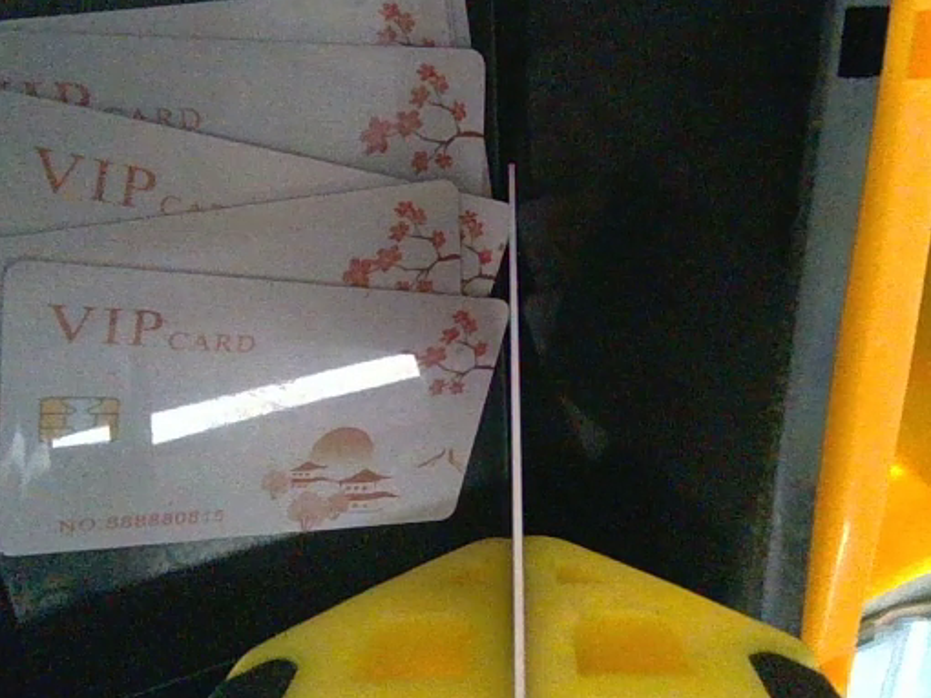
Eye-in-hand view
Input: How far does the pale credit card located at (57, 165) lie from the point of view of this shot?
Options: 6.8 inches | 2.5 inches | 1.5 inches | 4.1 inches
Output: 4.1 inches
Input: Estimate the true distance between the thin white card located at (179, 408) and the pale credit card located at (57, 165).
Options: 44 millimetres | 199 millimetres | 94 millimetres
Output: 44 millimetres
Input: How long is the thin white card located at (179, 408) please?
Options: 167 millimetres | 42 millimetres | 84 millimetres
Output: 84 millimetres
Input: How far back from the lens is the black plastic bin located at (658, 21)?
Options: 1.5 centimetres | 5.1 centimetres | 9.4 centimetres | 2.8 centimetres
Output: 9.4 centimetres
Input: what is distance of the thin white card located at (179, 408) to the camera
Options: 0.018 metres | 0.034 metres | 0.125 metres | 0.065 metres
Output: 0.125 metres
